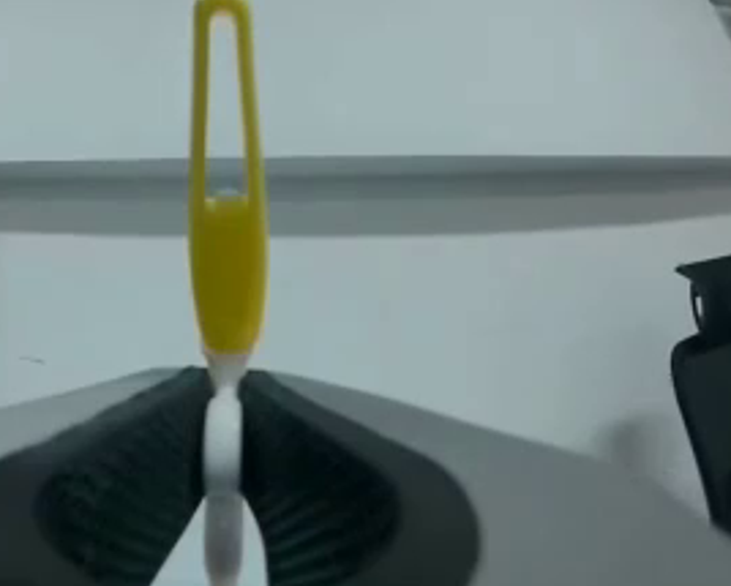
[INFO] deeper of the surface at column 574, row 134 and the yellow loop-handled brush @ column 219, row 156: The surface at column 574, row 134.
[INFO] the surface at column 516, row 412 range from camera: 1.164 m.
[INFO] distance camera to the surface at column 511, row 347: 1.174 m.
